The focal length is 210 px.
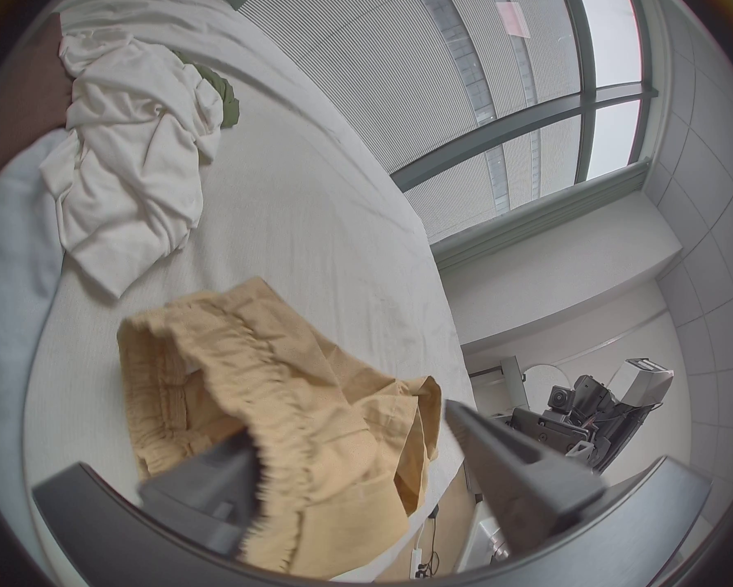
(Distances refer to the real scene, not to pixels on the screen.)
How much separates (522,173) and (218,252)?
1945 mm

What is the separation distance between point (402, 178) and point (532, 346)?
2.211 m

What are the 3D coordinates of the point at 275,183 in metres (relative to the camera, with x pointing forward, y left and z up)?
(0.270, 0.130, 0.157)

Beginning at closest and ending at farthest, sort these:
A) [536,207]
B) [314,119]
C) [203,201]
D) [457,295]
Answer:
1. [203,201]
2. [314,119]
3. [536,207]
4. [457,295]

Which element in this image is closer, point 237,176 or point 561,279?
point 237,176

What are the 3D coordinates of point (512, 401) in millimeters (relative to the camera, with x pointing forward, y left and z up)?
(1724, -1475, -1088)

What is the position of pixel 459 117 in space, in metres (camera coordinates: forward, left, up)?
(1.010, -0.571, 1.087)

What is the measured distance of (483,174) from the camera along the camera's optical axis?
129.1cm

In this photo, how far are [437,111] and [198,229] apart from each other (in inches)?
56.16

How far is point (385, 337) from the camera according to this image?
38.5cm

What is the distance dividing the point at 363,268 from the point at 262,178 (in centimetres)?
23.6

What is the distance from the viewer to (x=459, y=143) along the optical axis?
44.41 inches

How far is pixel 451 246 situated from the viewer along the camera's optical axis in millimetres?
1763

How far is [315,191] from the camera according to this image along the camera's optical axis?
0.355m

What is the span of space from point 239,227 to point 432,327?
625mm

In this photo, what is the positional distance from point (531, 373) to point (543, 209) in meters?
1.728

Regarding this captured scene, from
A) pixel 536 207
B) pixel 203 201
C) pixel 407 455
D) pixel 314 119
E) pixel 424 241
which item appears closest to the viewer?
pixel 203 201

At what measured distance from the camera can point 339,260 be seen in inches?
13.60

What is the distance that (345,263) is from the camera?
0.358 m

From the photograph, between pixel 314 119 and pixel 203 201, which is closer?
pixel 203 201

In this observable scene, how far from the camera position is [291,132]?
34.8 centimetres

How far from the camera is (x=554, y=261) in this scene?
5.115ft

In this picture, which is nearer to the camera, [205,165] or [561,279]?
[205,165]
